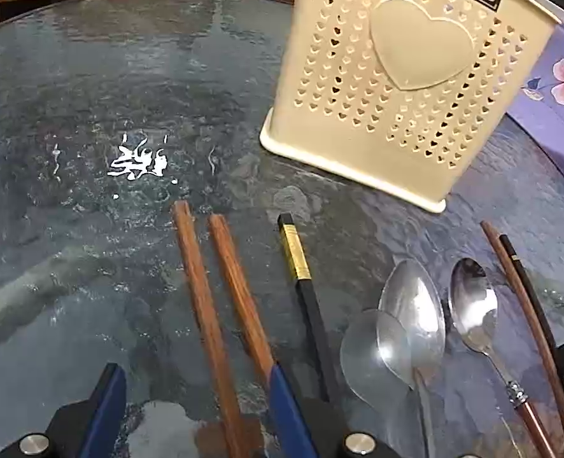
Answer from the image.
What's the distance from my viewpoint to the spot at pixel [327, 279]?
Looks like 190 millimeters.
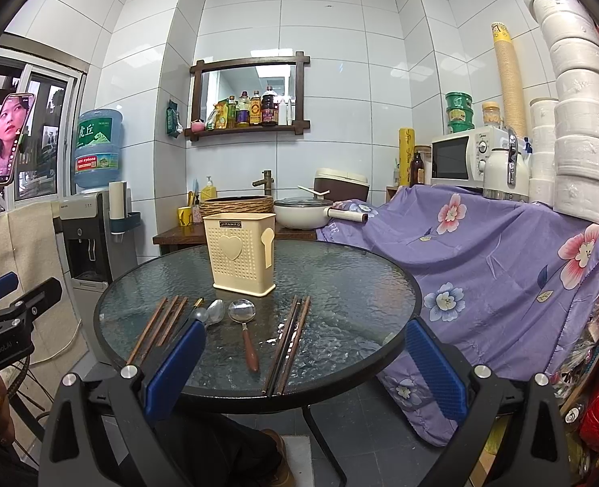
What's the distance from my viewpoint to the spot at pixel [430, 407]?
Looks like 625 millimeters.
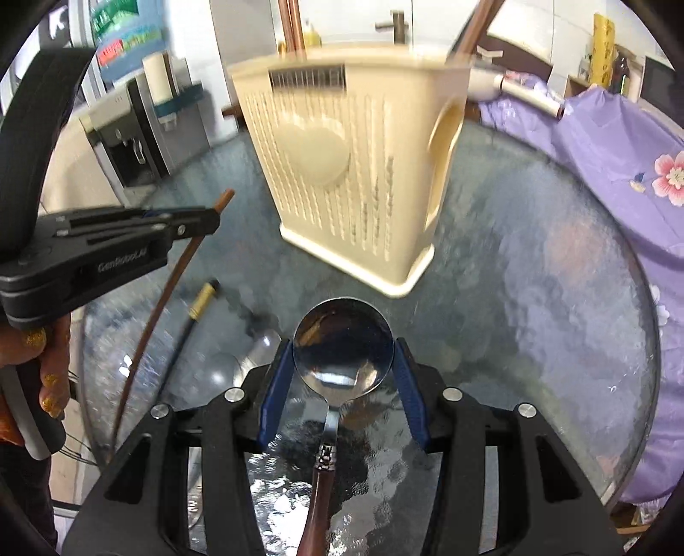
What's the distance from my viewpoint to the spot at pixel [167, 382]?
Looks like 161 millimeters.
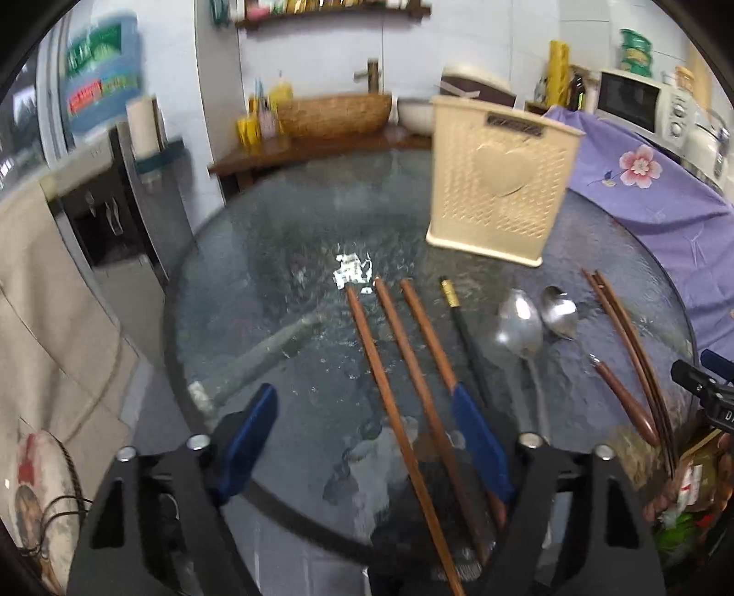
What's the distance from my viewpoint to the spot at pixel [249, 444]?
Looks like 77 millimeters.
